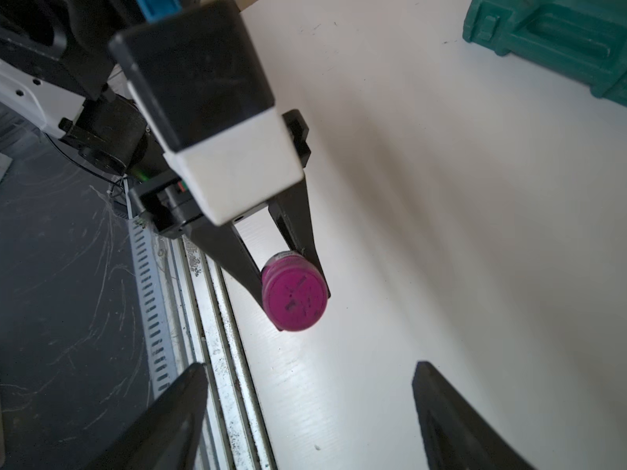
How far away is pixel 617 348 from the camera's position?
9.87 inches

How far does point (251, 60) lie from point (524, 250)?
33.1 cm

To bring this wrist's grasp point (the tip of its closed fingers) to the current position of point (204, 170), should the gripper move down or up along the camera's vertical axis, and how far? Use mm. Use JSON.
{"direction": "up", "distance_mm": 66}

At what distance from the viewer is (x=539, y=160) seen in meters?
0.308

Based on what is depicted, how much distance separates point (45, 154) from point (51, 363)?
15.35 inches

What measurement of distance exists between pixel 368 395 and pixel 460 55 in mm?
423

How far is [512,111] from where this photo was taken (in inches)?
12.98

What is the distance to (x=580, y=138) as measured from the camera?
0.999 ft

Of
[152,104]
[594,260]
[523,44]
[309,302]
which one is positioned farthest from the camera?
[523,44]

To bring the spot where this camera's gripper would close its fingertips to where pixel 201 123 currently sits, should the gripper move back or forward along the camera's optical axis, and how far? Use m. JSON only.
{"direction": "back", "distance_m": 0.028}

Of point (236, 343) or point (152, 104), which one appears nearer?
point (152, 104)

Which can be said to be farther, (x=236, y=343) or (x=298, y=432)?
(x=236, y=343)

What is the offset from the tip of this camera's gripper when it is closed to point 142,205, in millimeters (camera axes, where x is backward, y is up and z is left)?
(-39, 64, 88)

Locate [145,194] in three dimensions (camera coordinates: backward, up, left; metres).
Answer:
(-0.135, 0.020, 0.089)

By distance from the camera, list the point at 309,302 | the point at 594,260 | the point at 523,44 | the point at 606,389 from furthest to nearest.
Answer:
the point at 523,44, the point at 594,260, the point at 606,389, the point at 309,302

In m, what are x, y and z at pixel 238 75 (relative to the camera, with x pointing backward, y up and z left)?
(-0.067, 0.039, 0.020)

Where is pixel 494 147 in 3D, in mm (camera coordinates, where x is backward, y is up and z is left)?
(-323, 98, -217)

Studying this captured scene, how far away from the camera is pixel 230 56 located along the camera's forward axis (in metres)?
0.066

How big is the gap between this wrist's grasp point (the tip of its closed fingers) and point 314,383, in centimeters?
23.0

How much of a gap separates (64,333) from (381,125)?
0.551m

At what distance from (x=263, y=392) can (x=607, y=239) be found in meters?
0.393

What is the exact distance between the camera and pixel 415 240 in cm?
31.5

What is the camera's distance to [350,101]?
38.7cm

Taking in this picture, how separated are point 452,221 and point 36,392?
61.4 cm

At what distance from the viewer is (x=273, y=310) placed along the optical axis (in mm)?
134

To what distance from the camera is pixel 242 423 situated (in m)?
0.305

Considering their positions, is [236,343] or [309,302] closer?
[309,302]
